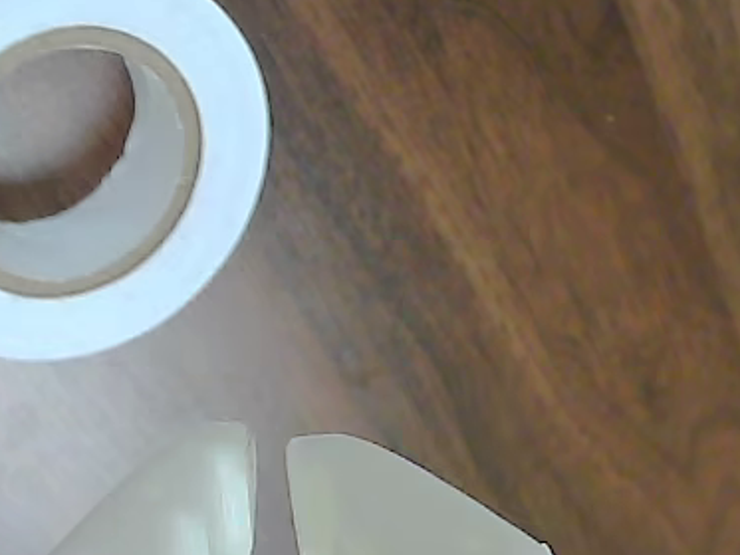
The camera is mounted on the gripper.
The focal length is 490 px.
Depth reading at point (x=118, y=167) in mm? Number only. 170
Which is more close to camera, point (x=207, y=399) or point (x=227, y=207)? point (x=227, y=207)
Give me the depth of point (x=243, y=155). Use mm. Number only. 156
